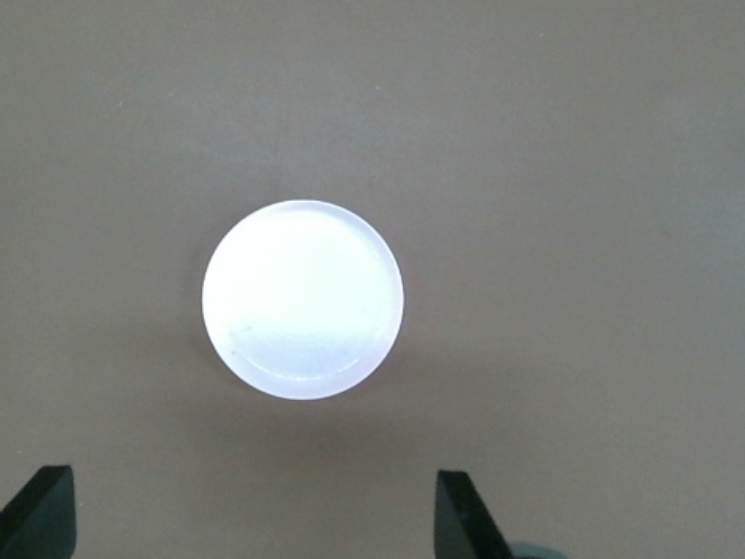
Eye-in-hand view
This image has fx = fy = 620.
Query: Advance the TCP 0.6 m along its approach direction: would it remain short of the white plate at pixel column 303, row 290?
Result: No
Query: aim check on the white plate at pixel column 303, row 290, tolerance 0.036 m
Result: Yes
